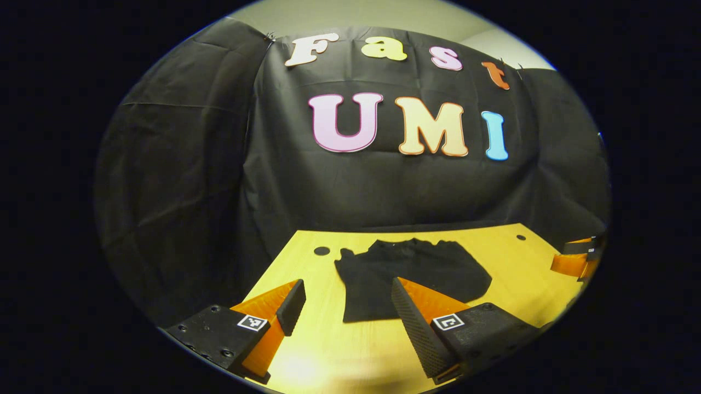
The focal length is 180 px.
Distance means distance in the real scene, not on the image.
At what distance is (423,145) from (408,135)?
0.079 meters

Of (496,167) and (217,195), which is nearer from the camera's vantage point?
(217,195)

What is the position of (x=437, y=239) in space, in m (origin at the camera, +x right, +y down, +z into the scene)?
(0.318, 0.167, 0.556)

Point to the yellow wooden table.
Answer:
(510, 256)

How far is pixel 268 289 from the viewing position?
320 millimetres

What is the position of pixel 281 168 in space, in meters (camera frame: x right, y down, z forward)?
(-0.312, -0.158, 0.731)

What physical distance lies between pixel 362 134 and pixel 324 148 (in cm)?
16.8

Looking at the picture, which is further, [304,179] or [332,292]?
[304,179]

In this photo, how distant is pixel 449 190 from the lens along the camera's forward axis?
2.210 ft

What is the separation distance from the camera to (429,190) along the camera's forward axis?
68.6 cm

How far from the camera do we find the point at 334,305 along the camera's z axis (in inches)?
11.51

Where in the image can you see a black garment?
[408,276]

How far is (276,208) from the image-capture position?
0.782 meters

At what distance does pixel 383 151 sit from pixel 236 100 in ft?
2.368

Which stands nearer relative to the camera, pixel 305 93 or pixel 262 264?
pixel 305 93

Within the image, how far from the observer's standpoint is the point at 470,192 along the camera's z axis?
663 mm

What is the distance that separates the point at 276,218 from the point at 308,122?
0.529m

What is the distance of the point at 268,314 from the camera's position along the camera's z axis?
0.073m

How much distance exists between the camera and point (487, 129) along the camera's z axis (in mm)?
584
